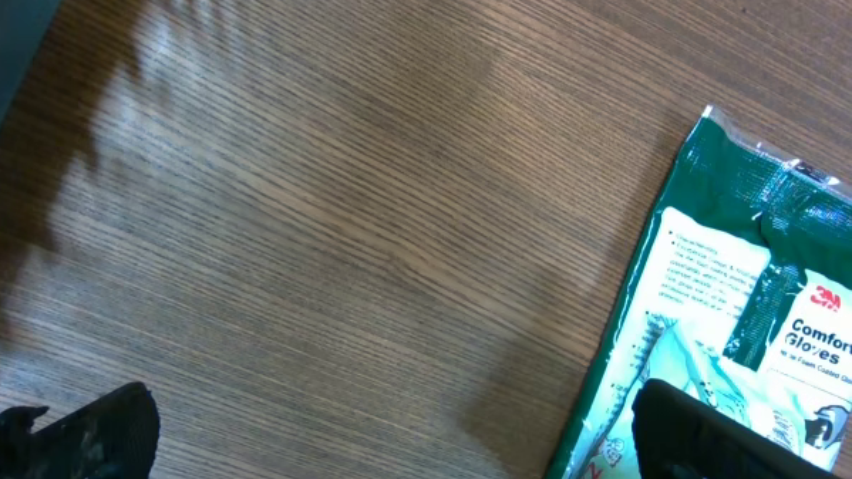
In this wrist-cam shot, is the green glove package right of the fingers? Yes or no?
Yes
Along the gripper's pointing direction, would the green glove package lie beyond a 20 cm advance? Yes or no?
No
